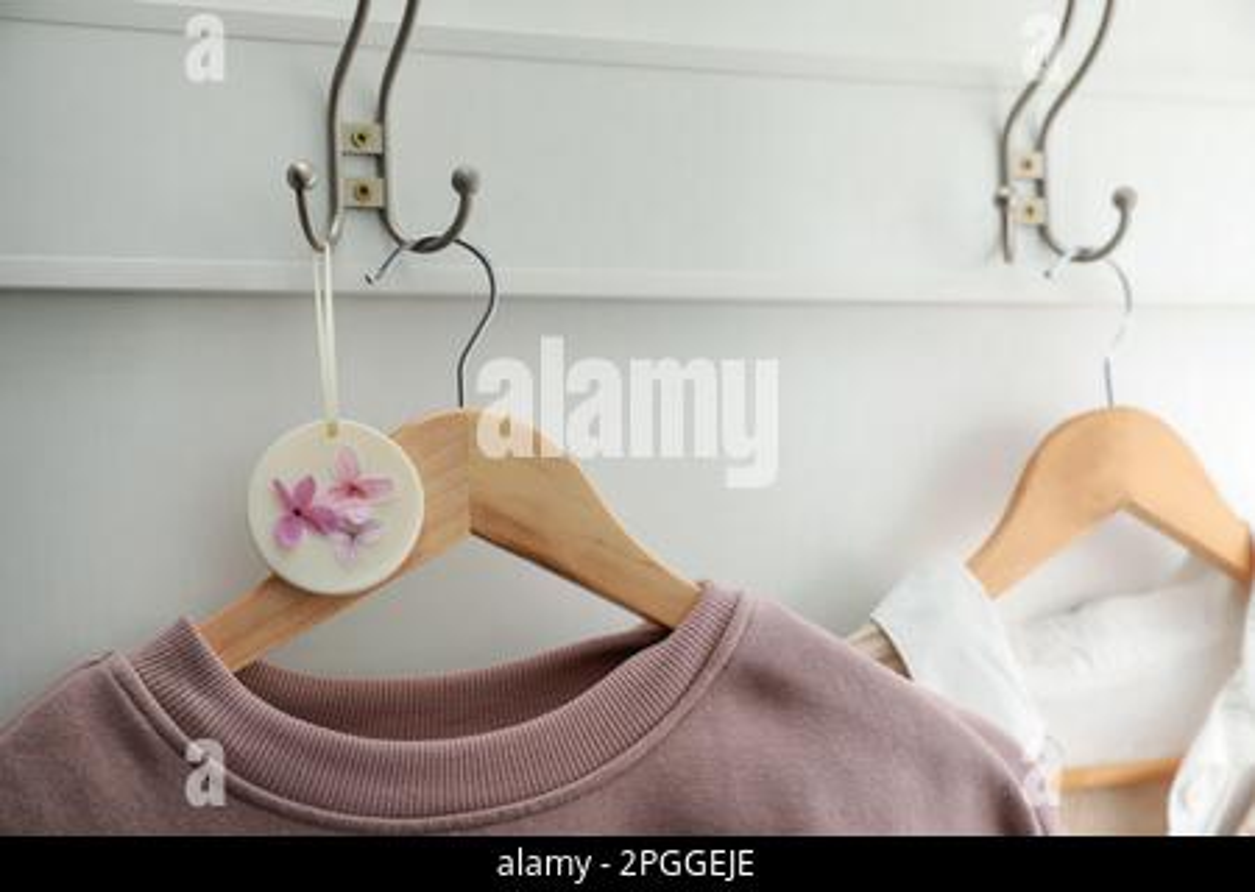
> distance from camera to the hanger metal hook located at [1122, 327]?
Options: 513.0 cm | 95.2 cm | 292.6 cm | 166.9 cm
95.2 cm
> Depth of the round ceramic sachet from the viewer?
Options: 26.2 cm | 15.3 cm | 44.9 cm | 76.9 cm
76.9 cm
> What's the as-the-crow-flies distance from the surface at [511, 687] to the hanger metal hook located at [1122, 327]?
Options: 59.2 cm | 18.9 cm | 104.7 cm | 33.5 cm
33.5 cm
